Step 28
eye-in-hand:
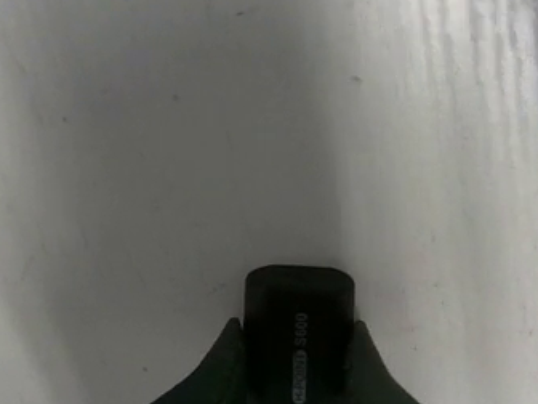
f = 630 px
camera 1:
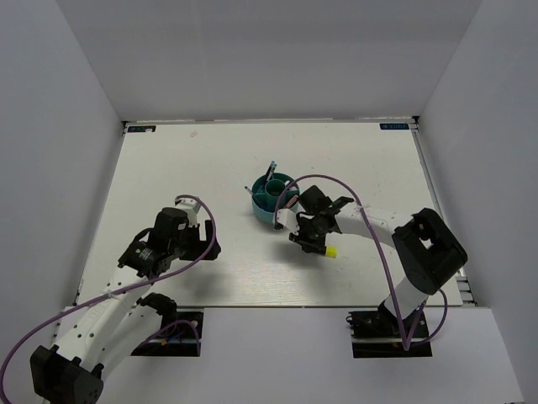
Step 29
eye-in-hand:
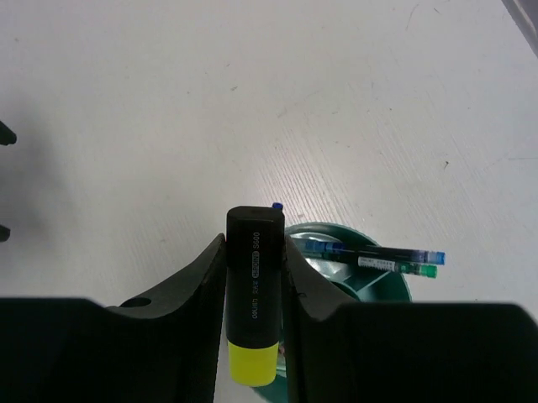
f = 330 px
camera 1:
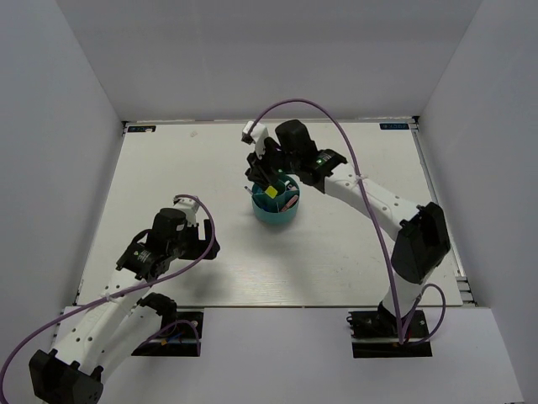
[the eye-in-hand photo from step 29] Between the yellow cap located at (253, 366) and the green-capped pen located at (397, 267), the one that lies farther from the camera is the green-capped pen.
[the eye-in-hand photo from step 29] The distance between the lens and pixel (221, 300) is 0.116m.
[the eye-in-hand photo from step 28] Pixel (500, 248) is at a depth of 0.135m.
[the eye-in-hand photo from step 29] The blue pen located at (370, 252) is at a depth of 0.268m.
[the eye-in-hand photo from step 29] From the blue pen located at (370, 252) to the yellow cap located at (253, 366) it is 0.150m.
